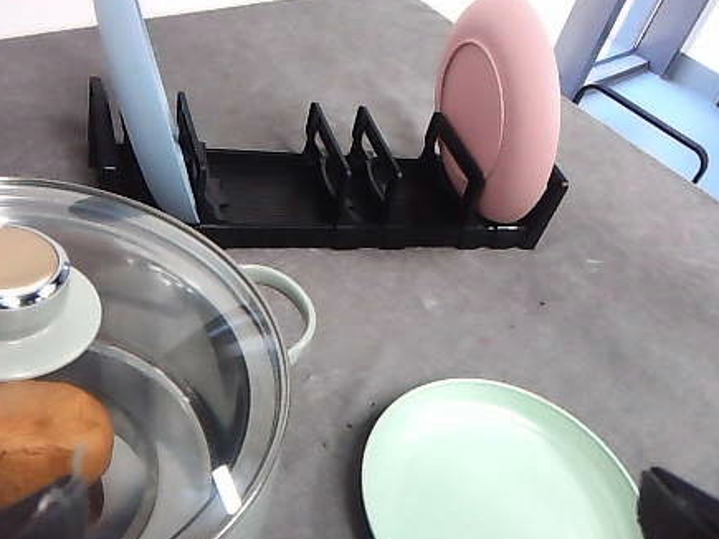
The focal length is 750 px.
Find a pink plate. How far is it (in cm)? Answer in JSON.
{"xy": [496, 80], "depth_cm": 61.4}
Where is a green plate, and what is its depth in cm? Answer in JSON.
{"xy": [501, 506], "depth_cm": 51.1}
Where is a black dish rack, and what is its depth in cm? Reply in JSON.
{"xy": [321, 195], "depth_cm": 69.1}
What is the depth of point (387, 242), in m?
0.676
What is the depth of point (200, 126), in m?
0.737
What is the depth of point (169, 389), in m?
0.451
